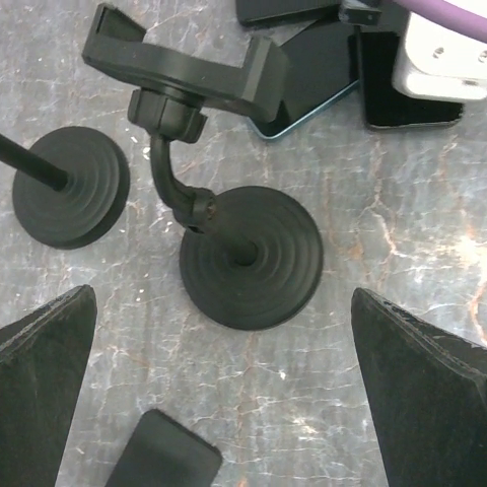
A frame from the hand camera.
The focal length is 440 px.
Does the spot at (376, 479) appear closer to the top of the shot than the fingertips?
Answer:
no
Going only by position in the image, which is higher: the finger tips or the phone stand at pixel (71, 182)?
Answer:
the phone stand at pixel (71, 182)
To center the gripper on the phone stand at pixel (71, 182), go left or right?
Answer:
left
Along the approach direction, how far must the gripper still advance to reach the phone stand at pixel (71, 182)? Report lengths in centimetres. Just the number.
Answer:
20.3
